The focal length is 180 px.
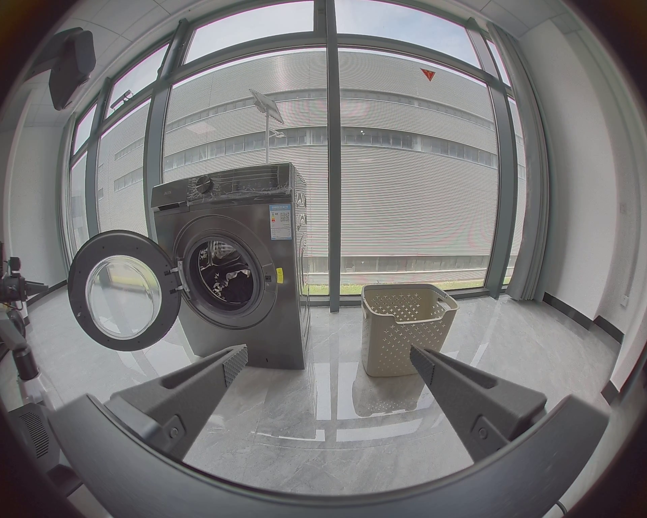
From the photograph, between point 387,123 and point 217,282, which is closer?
point 217,282

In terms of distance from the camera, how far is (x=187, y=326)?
651mm

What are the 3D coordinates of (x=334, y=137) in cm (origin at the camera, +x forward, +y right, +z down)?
(88.1, 6.3, -69.5)

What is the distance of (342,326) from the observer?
3.377 ft

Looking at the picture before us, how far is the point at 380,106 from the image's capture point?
2.945 ft

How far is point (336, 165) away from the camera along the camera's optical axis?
0.929 m

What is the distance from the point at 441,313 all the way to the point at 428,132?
1.166 metres

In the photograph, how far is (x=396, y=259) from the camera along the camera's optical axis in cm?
121.9

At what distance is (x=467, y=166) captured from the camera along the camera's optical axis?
3.269 ft

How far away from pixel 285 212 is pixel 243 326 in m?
0.474

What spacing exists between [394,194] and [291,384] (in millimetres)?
1216

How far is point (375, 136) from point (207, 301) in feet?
4.290

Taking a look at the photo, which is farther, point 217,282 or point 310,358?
point 310,358

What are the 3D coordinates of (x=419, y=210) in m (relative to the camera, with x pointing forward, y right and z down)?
(1.107, 0.671, -0.341)

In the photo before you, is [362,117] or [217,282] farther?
[362,117]

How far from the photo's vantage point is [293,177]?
0.499 metres

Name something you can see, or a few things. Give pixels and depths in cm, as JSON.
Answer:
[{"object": "clothes", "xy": [232, 287], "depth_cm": 65.2}]

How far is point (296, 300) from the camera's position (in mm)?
595
